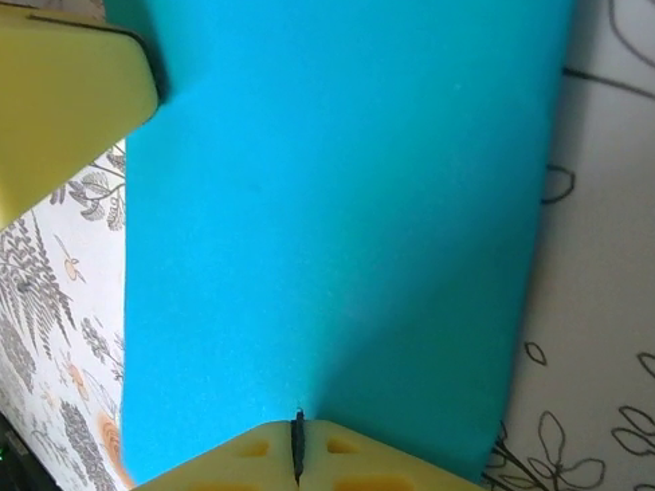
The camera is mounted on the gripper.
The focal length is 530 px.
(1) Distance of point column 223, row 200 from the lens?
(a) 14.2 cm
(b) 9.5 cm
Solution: (b)
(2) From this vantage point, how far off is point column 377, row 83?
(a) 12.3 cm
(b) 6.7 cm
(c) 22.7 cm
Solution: (b)
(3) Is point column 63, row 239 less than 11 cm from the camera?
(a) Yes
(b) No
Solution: (b)
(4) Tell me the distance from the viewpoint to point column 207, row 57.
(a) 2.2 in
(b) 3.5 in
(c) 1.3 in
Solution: (b)
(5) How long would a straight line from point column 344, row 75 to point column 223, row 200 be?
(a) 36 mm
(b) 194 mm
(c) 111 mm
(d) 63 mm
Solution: (a)
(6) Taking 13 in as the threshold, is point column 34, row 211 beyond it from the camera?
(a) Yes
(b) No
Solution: (b)
